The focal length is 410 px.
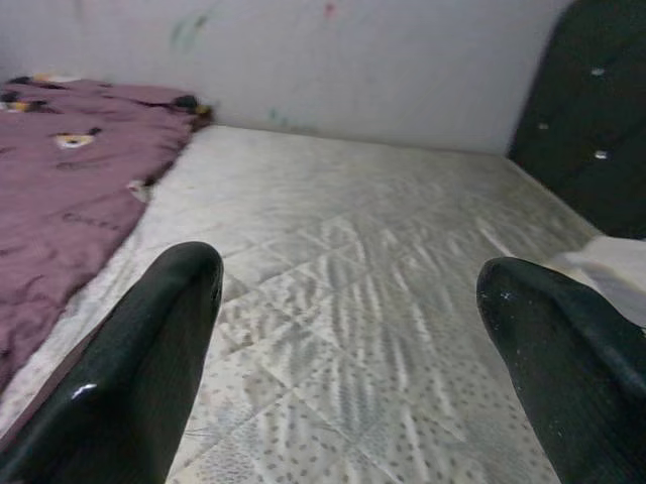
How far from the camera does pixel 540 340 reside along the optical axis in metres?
0.08

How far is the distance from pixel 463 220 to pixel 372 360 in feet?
1.76

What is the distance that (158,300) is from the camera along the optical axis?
0.07 metres

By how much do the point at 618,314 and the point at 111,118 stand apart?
1.28 meters

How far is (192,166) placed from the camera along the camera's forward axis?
102.5 cm

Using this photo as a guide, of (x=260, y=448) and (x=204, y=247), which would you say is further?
(x=260, y=448)

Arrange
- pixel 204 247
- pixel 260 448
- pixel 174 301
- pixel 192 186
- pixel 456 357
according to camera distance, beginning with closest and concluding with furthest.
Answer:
pixel 174 301 → pixel 204 247 → pixel 260 448 → pixel 456 357 → pixel 192 186

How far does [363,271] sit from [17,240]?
56.8 cm

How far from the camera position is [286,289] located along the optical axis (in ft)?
2.19

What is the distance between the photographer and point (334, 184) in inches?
41.50

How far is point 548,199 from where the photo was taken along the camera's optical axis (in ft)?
3.83

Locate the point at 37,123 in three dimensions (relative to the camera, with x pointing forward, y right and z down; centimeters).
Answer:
(104.4, -73.3, -30.3)

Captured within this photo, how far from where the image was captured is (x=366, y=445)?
0.45m

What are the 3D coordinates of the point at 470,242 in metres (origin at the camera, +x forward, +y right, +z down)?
(0.890, 0.315, 0.001)

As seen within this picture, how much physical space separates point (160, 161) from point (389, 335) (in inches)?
26.97

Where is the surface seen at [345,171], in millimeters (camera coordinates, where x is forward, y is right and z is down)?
(1142, 56, -195)

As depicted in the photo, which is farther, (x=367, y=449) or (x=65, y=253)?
(x=65, y=253)

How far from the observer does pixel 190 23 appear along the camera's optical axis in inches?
47.31

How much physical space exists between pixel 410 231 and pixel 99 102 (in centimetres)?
94.8

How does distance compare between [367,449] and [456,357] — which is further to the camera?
[456,357]

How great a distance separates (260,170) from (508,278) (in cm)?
101.1

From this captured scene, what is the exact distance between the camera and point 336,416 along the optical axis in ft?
1.58

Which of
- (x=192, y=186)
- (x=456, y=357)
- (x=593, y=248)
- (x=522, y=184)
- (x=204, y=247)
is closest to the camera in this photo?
(x=204, y=247)
